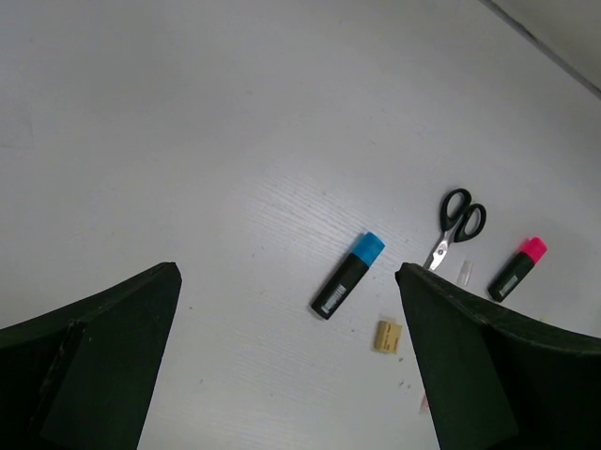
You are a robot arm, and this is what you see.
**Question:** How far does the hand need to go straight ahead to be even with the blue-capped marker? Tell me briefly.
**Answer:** 14 cm.

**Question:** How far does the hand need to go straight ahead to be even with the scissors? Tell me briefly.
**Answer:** 20 cm.

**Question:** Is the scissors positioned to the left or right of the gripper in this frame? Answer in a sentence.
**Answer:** The answer is right.

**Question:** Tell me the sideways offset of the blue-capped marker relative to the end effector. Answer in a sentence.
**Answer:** That's 7 cm to the right.

